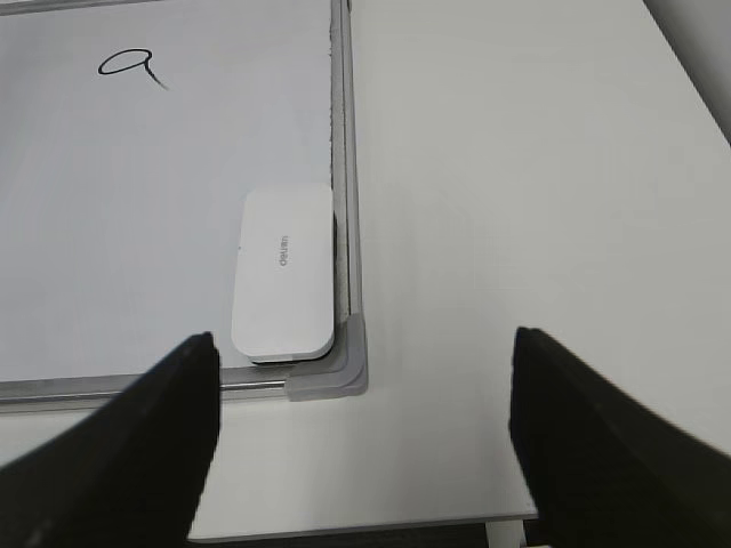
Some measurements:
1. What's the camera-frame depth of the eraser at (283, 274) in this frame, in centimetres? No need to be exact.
35 cm
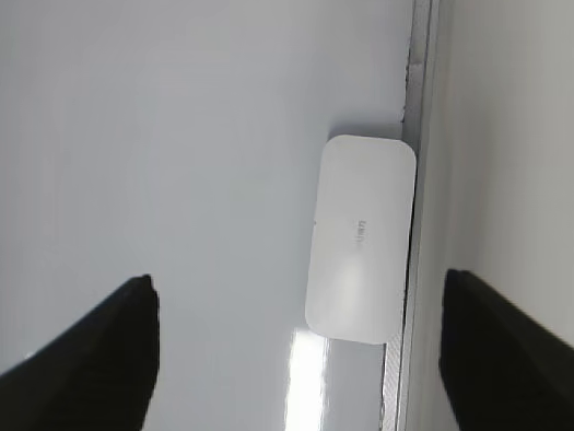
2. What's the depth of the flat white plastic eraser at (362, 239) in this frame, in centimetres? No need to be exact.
37 cm
